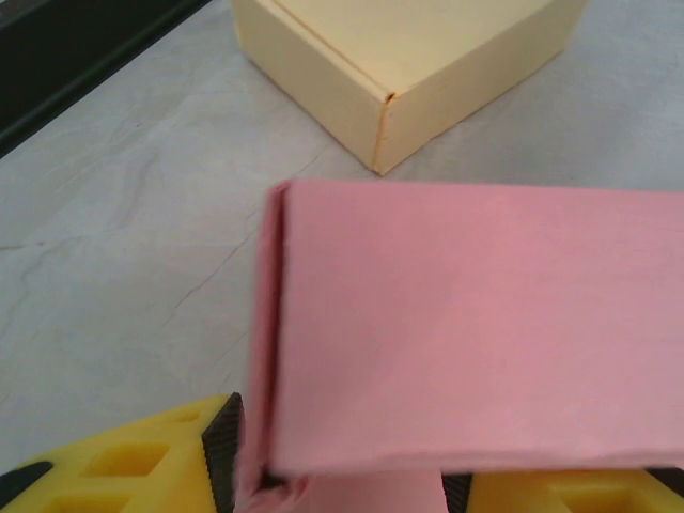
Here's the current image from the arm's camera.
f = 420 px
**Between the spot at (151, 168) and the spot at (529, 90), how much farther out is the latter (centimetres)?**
3.3 cm

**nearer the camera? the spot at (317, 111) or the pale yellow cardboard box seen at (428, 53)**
The pale yellow cardboard box seen at (428, 53)

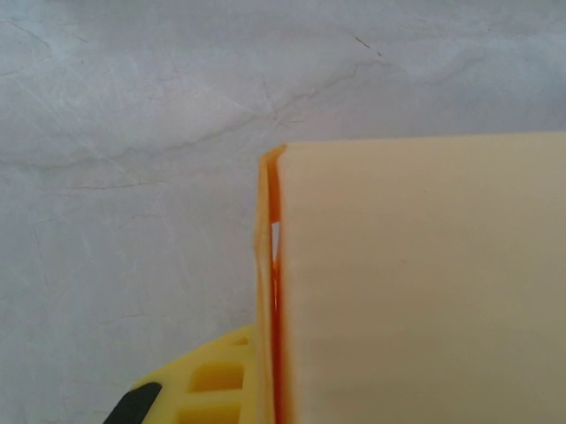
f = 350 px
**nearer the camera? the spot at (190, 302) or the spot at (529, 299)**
The spot at (529, 299)

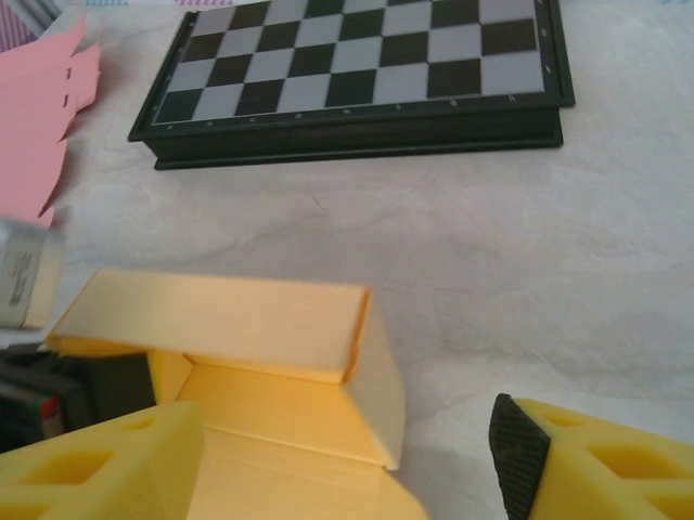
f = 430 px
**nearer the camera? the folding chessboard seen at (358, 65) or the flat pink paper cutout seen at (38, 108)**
The folding chessboard

